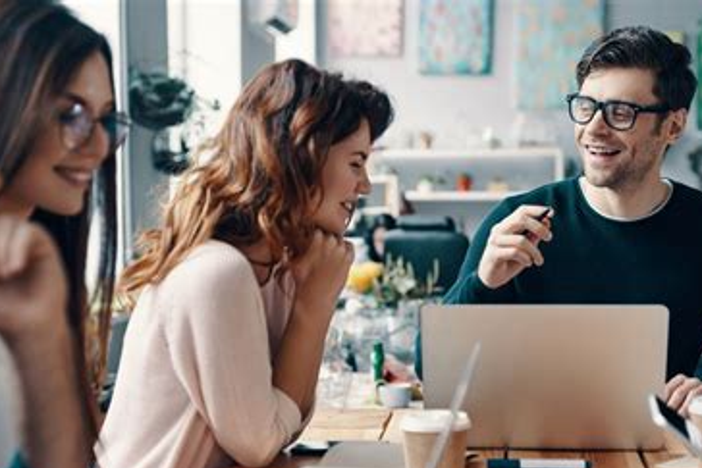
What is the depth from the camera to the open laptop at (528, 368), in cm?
173.3
